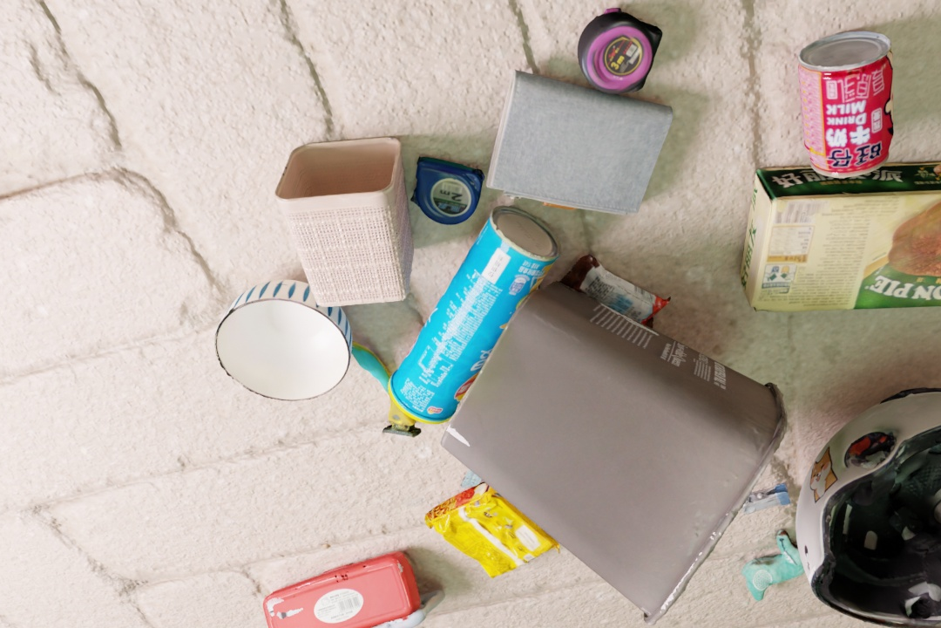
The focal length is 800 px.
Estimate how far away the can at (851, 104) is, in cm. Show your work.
Opposite edges: (842, 32), (852, 176)
Actual size ≈ 11.2 cm
Apparent size = √((852 − 842)² + (176 − 32)²) = 144 px
Distance = focal length × actual size ÷ apparent size = 800 × 11.2 ÷ 144 = 62.2 cm
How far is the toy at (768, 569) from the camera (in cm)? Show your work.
Opposite edges: (745, 580), (797, 548)
Actual size ≈ 7.5 cm
Apparent size = √((797 − 745)² + (580 − 548)²) = 61 px
Distance = focal length × actual size ÷ apparent size = 800 × 7.5 ÷ 61 = 98.4 cm
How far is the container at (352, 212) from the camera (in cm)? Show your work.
Opposite edges: (343, 140), (343, 307)
Actual size ≈ 13.6 cm
Apparent size = 307 − 140 = 167 px
Distance = focal length × actual size ÷ apparent size = 800 × 13.6 ÷ 167 = 65.1 cm
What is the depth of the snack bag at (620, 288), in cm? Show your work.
Opposite edges: (571, 267), (657, 314)
Actual size ≈ 9.0 cm
Apparent size = √((657 − 571)² + (314 − 267)²) = 98 px
Distance = focal length × actual size ÷ apparent size = 800 × 9.0 ÷ 98 = 73.5 cm
